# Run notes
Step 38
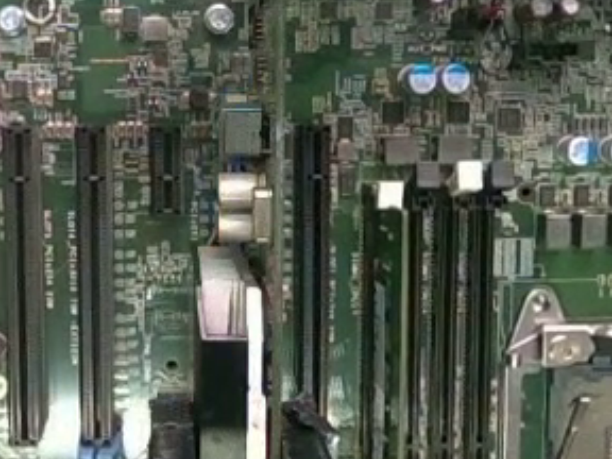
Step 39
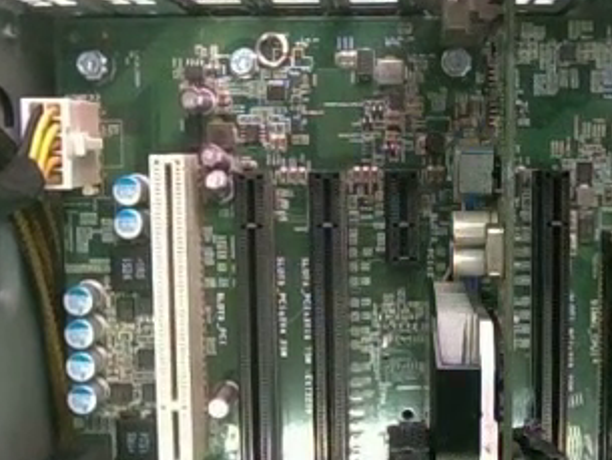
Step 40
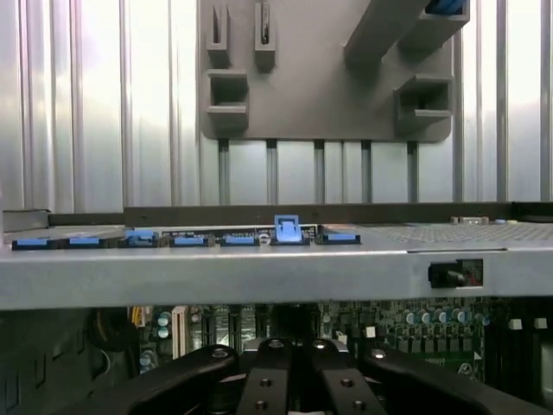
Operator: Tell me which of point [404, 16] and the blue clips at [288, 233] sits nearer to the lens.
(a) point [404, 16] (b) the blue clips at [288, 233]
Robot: b
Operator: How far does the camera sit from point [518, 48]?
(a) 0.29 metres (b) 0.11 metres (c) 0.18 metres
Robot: a
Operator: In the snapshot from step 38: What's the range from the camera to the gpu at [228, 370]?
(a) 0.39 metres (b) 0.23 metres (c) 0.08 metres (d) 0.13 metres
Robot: d
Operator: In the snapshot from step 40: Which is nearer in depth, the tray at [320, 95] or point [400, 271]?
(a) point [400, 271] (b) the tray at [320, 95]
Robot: a
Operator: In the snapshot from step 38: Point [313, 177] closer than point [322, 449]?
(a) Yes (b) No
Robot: b
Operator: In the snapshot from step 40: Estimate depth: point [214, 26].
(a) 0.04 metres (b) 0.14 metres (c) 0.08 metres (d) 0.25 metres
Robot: d
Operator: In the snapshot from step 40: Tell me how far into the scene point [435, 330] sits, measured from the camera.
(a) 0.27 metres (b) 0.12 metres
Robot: a
